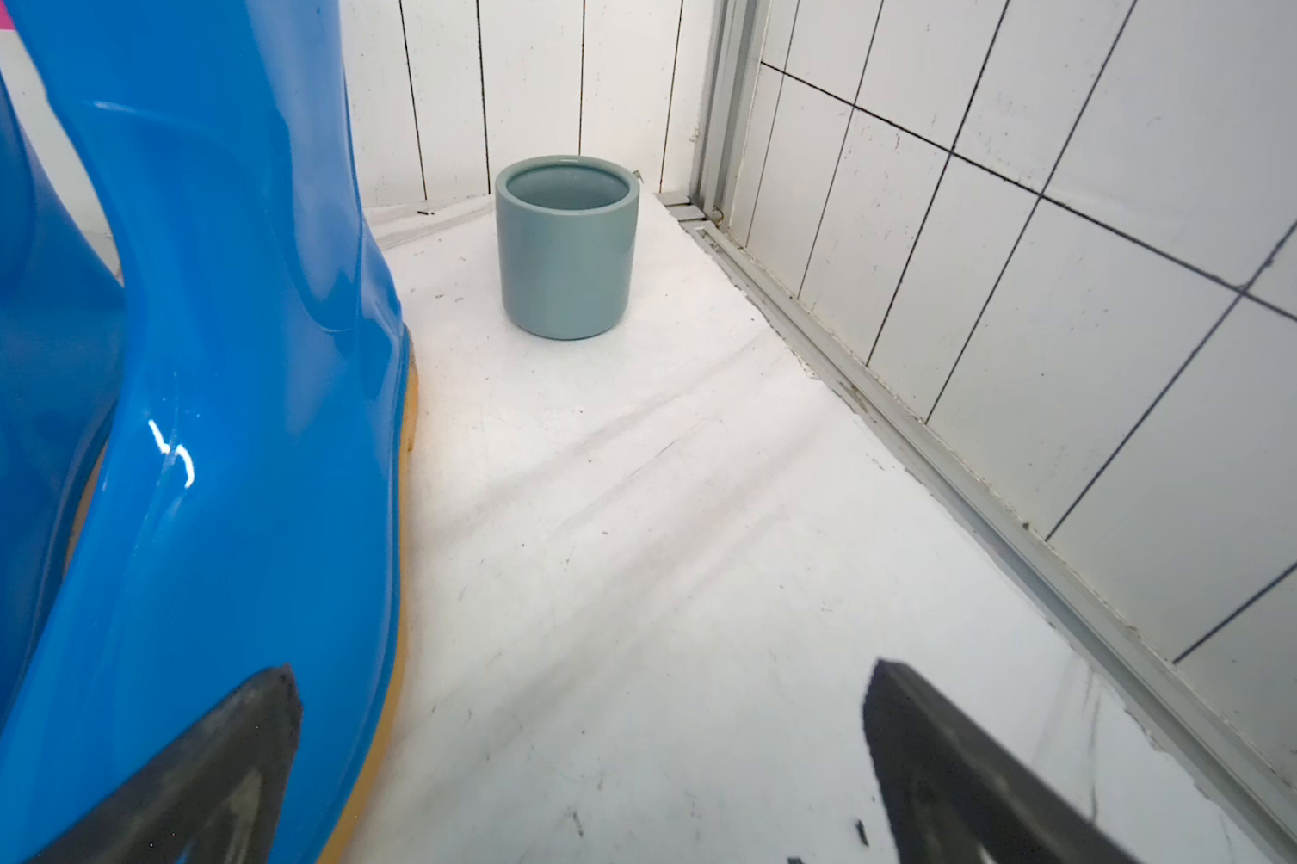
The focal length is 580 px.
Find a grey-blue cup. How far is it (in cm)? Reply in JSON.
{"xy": [540, 214], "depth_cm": 28.0}
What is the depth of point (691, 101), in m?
0.49
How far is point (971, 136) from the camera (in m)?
0.29
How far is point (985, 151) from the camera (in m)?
0.28
